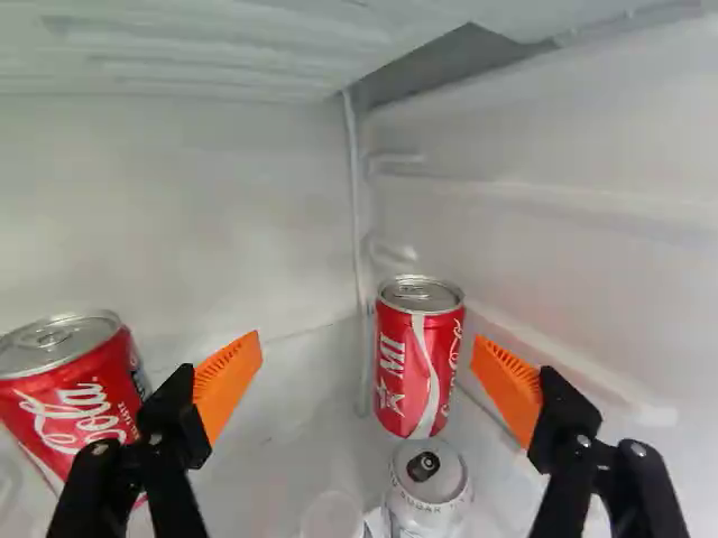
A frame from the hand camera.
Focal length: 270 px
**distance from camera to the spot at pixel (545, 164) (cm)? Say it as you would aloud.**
Fourteen centimetres

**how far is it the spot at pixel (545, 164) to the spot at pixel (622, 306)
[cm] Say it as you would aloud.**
Eight centimetres

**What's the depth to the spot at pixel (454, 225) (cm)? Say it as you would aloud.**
Twenty centimetres

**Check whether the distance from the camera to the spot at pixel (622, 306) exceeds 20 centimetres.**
No

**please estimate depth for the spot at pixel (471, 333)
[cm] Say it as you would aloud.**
Twenty-one centimetres

